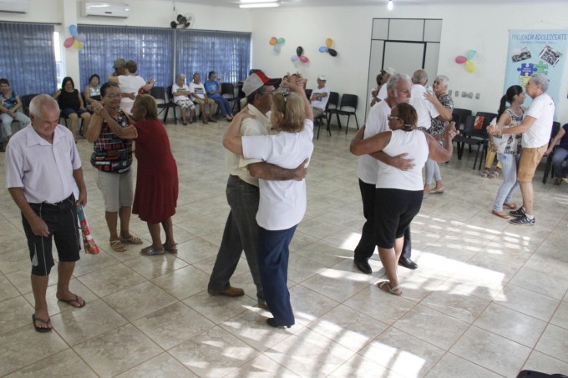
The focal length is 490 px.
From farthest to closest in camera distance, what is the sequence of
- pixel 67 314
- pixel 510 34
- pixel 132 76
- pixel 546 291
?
pixel 510 34
pixel 132 76
pixel 546 291
pixel 67 314

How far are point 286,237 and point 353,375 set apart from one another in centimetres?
89

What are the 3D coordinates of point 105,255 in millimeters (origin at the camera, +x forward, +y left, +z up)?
(4289, 1551, -581)

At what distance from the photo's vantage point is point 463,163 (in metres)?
8.55

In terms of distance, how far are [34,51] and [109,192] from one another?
6667 millimetres

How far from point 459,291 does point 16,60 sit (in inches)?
346

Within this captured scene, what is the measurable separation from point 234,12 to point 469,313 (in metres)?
10.8

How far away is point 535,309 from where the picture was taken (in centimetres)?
368

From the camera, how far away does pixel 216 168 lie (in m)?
7.47

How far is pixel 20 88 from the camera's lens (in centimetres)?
928

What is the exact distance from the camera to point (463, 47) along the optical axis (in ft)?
30.7

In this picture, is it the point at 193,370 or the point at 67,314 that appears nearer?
the point at 193,370

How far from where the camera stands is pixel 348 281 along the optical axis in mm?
4000

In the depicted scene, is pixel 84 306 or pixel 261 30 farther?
pixel 261 30

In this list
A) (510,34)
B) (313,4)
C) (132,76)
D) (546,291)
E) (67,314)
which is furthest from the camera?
(313,4)

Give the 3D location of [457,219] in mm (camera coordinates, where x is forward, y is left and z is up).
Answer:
(5633, -1980, -344)

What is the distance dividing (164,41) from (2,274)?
8.63 metres

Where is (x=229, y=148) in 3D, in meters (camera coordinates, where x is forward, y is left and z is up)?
(2.80, 0.31, 0.23)

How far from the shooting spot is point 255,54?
43.6ft

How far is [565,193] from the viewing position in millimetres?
6992

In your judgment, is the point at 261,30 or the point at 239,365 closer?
the point at 239,365

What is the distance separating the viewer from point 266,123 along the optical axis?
3031 millimetres

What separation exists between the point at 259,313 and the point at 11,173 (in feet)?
5.92
